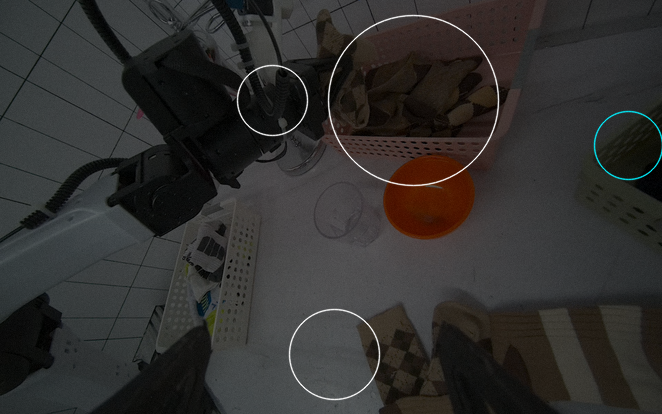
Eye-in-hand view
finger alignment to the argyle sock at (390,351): right 4in / down 9in
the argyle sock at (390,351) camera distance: 13in
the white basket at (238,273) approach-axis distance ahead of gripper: 12in
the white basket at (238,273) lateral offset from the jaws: left 7in
